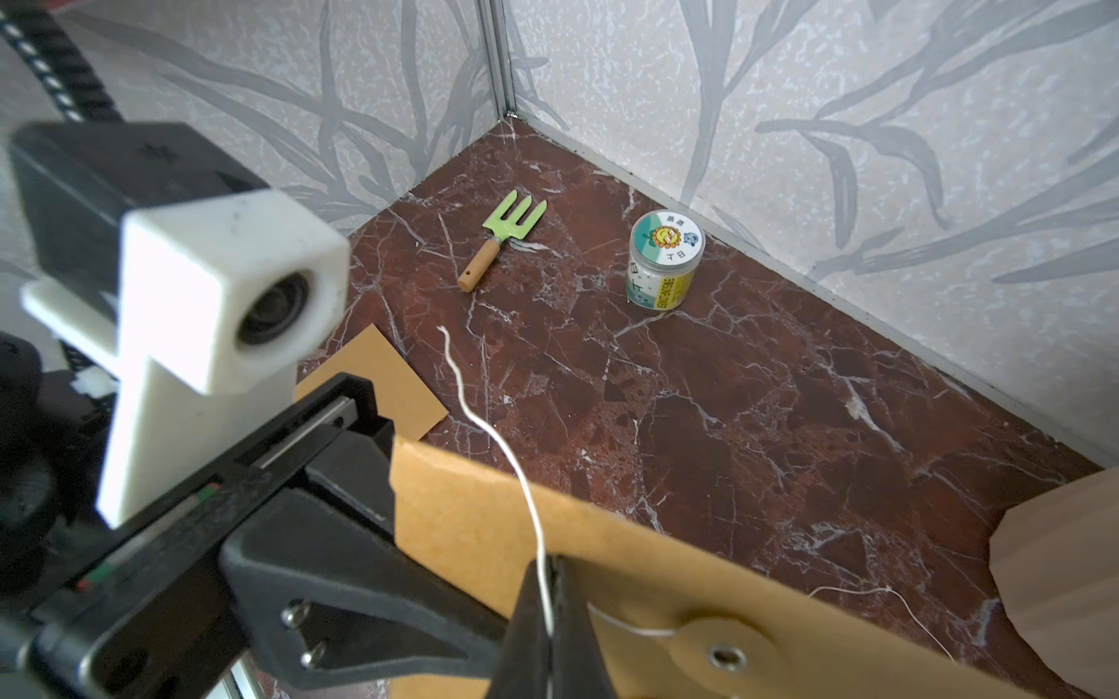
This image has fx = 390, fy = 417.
Grasp planning: width of the jar?
8 cm

How far is the jar from where the picture was taken?
45 cm

